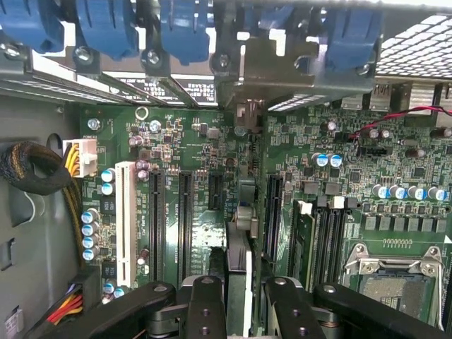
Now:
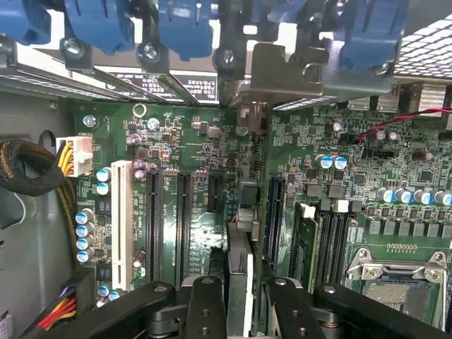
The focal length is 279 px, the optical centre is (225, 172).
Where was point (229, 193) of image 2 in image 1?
[229, 191]
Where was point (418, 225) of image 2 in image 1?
[413, 220]
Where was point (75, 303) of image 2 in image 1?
[82, 299]
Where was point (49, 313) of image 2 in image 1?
[57, 309]
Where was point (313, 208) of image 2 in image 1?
[310, 205]
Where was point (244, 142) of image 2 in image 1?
[243, 142]
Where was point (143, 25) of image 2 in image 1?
[146, 33]
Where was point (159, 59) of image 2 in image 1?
[161, 64]
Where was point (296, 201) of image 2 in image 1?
[293, 199]
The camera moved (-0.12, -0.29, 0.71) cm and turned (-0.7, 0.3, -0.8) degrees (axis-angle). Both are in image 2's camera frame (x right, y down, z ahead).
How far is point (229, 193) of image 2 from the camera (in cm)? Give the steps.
Same point in image 1: (229, 191)
Lens distortion: small
Corrected for the turn = (229, 191) rotated by (0.7, -0.3, 0.8) degrees = (227, 188)
Disparity in y = 188 - 193 = -5 px, too small to triangulate
Estimated depth ≈ 19.1 cm
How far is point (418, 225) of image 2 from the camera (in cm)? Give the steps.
Same point in image 1: (413, 220)
Lens distortion: small
Corrected for the turn = (413, 220) rotated by (0.7, -0.3, 0.8) degrees = (410, 219)
Disparity in x = 410 - 418 = -8 px, too small to triangulate
Estimated depth ≈ 19.3 cm
